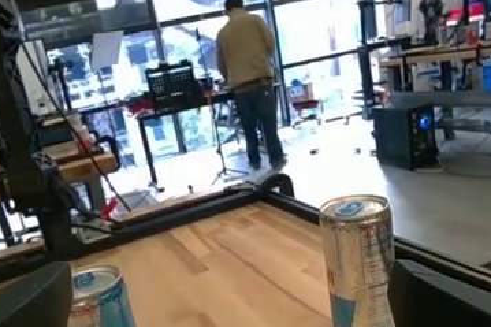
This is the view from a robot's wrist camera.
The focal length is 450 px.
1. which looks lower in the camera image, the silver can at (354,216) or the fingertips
the fingertips
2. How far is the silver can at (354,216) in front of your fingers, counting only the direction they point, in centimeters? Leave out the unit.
20.9
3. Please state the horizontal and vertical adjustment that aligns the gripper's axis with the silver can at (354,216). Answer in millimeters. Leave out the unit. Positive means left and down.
-104, 61
